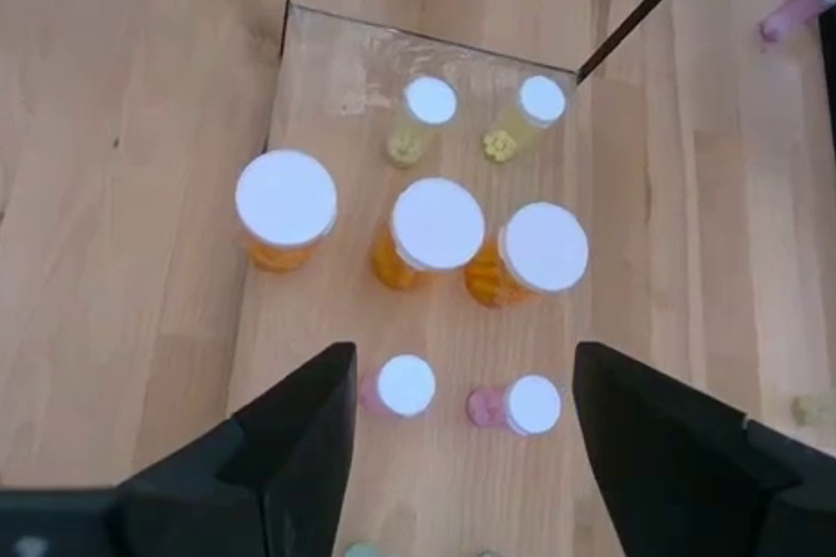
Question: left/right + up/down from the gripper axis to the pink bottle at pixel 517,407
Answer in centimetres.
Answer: Move the gripper 4.3cm to the right and 9.4cm down.

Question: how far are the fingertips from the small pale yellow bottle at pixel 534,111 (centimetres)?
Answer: The gap is 24.2cm.

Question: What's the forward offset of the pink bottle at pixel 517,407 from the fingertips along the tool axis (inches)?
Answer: 5.4in ahead.

